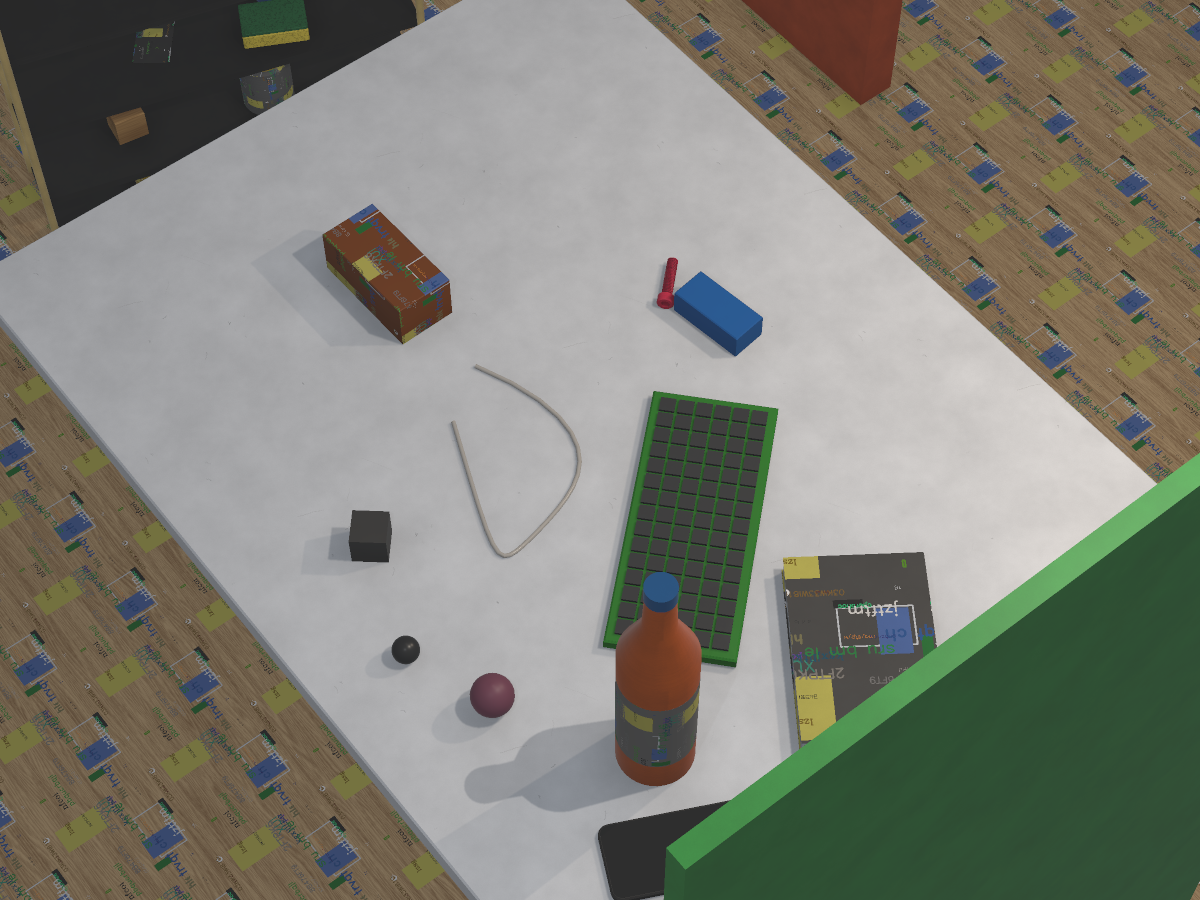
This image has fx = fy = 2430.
Q1. Which is nearer to the camera, would you say: the surface at (907, 81) or the box at (387, 273)?
A1. box at (387, 273)

Q2. Quick sanity check: the book at (852, 629) more than 4 meters out from the camera? Write 1 for yes and 0 for no.
A2. 0

Q3. Check whether the distance from the camera to the block at (718, 313) is below 1 meter. Write 1 for yes and 0 for no.
A3. 0

Q4. distance from camera to the surface at (690, 518), in m? Number only.
A4. 2.41

Q5. In terms of depth, which comes first from the camera: the surface at (656, 594) or the surface at (599, 557)?
A5. surface at (656, 594)

Q6. Length of the straight line joining the box at (387, 273) and the book at (852, 629), in m? Number only.
A6. 0.62

Q7. Give me the direct distance from the surface at (573, 436) to the block at (718, 313). (Unit: m) Number only.
A7. 0.21

Q8. The surface at (908, 654) is how far from the camera, in m? Number only.
A8. 2.32

